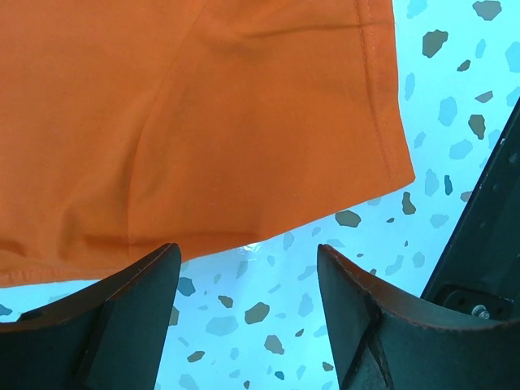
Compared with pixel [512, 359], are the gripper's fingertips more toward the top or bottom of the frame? top
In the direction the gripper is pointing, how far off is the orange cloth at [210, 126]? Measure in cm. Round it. 8
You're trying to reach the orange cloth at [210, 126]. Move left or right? left
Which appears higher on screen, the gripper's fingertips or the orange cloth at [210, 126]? the orange cloth at [210, 126]
